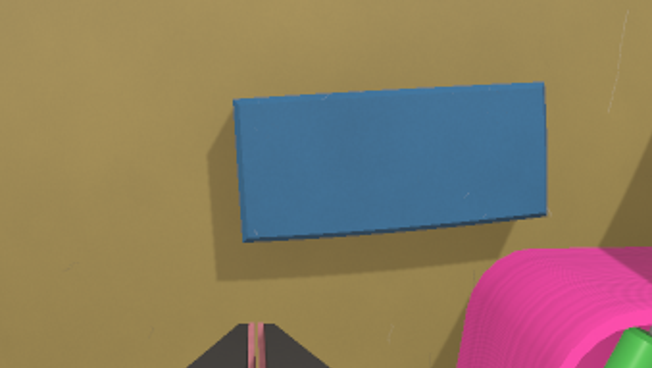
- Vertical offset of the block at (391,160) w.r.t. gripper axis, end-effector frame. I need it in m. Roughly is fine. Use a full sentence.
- In the gripper frame, the vertical correction needed to align with the block at (391,160) is 0.05 meters up.
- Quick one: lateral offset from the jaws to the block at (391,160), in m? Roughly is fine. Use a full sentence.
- The side offset from the fingertips to the block at (391,160) works out to 0.03 meters right.
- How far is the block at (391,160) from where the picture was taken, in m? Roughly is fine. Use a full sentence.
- The block at (391,160) has a depth from the camera of 0.12 meters.
